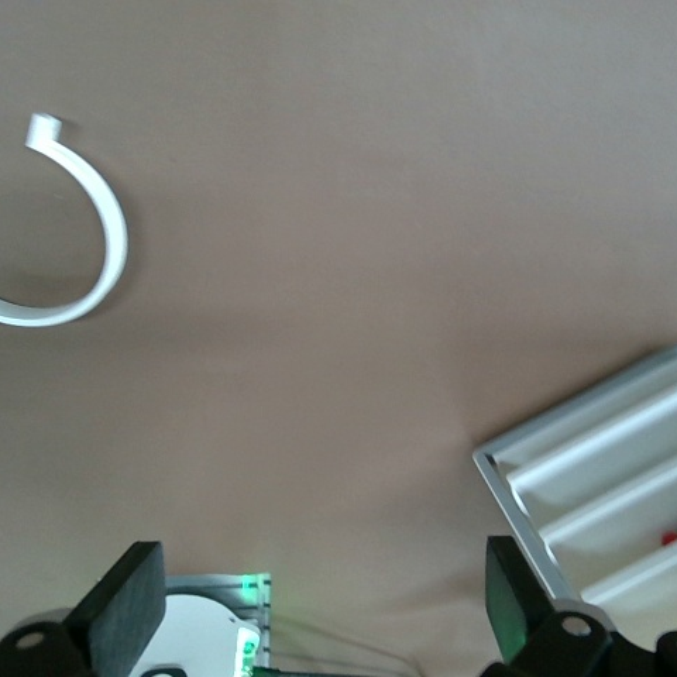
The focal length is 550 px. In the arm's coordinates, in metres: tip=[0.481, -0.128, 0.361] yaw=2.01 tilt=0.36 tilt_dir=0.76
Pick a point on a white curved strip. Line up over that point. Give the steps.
White curved strip: pixel (43, 134)
Spot straight below the gripper: (301, 247)
Error right in the picture ≈ -0.194 m
Error up in the picture ≈ 0.104 m
Picture right, in the arm's axes = (cos(yaw), sin(yaw)) = (cos(2.01), sin(2.01)) = (-0.425, 0.905)
Picture up, in the arm's axes = (-sin(yaw), cos(yaw)) = (-0.905, -0.425)
Move = error right · picture right + error up · picture up = -0.194 · (-0.425, 0.905) + 0.104 · (-0.905, -0.425) = (-0.012, -0.220) m
New position = tip + move = (0.481, -0.128) + (-0.012, -0.220) = (0.469, -0.348) m
Distance to move = √((-0.012)² + (-0.220)²) = 0.220 m
Lined up before the move (within 0.02 m)? 0.220 ≥ 0.02, so no
